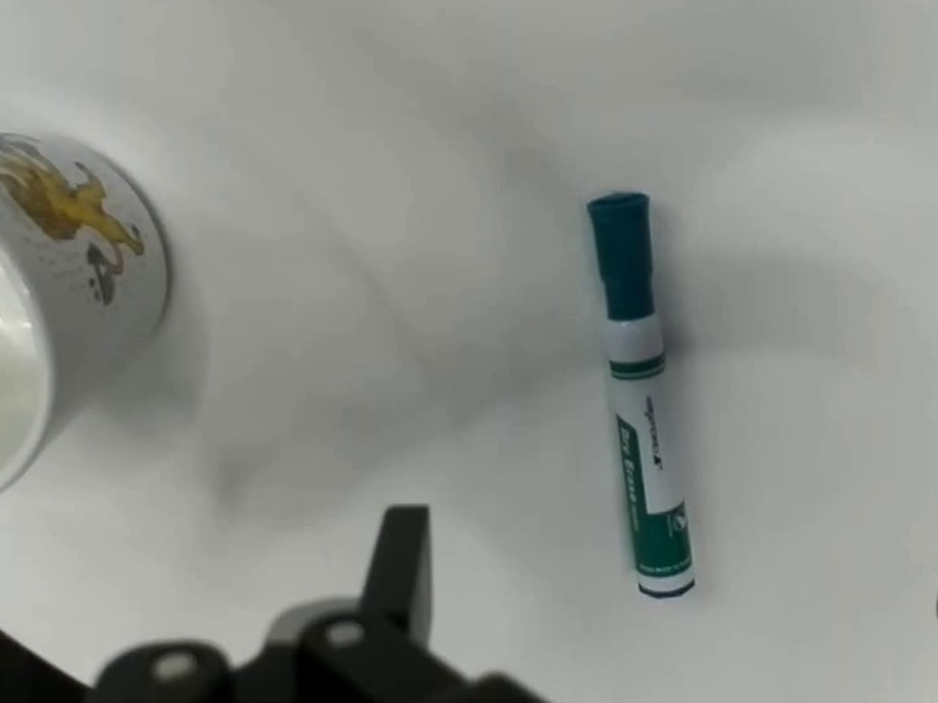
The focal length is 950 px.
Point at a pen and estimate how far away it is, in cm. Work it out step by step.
Location: (645, 406)
Endpoints: (615, 193), (665, 598)
Span in pixels = sqrt((665 - 615)^2 + (598 - 193)^2) = 408 px
Actual span ≈ 13.5 cm
Depth = focal length * actual span / span in pixels = 950 * 13.5 / 408 = 31.4 cm
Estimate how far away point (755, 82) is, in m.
0.268
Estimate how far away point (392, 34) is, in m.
0.272
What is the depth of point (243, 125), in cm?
28.6
